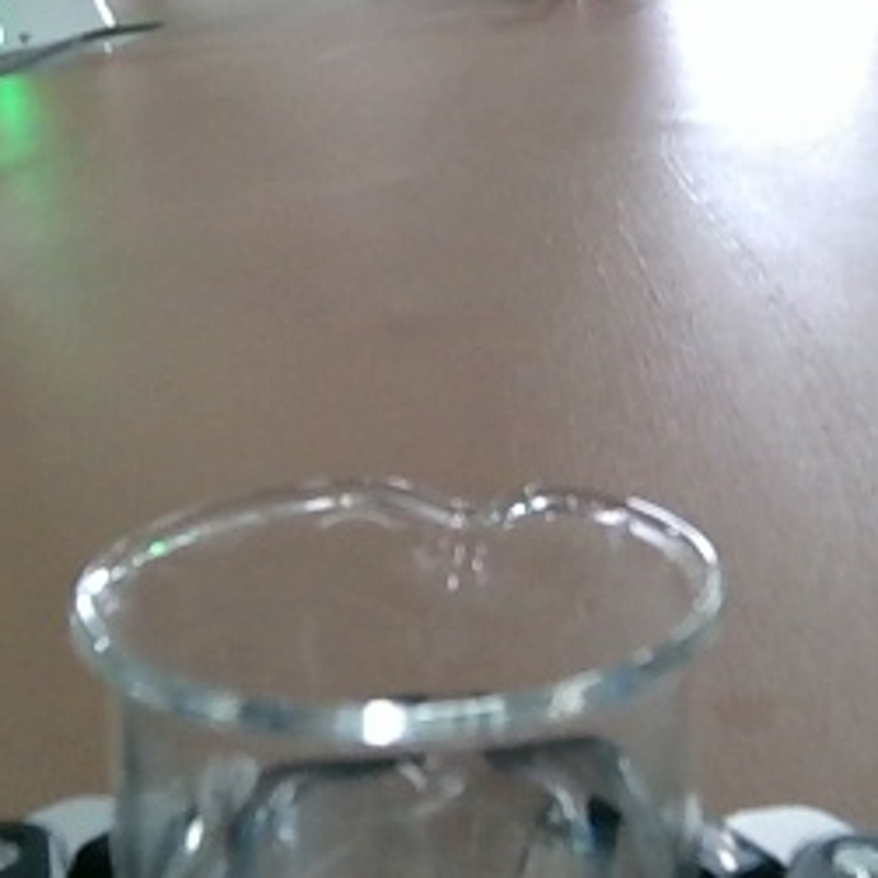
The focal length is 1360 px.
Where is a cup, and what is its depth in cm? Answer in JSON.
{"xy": [397, 743], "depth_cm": 11.6}
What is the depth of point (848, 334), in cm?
35.3
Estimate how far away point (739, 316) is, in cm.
37.6
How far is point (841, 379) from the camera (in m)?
0.329
